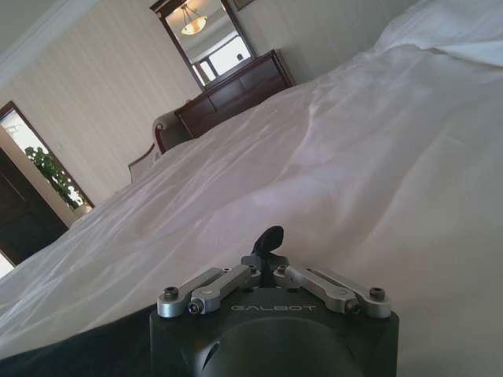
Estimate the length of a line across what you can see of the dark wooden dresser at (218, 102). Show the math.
Physical span ≈ 110.9 cm
Edge pixels: (182, 123), (283, 66)
Apparent span = √((283 - 182)² + (123 - 66)²) = 116 px
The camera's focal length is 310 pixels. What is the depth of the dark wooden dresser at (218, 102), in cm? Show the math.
Depth = focal length × physical span / apparent span = 310 × 110.9 / 116 = 296.4 cm
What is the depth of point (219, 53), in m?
3.137
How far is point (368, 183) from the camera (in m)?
0.248
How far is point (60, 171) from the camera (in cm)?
418.0
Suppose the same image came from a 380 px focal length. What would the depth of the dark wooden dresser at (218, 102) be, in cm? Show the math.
Depth = focal length × physical span / apparent span = 380 × 110.9 / 116 = 363.3 cm
